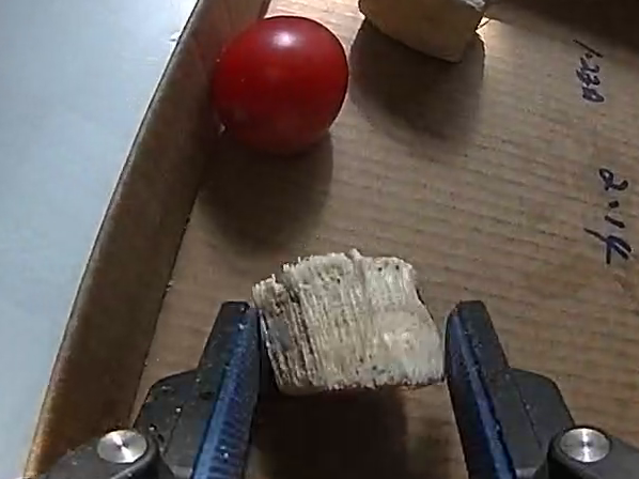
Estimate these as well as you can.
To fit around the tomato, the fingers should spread 2.9 centimeters.
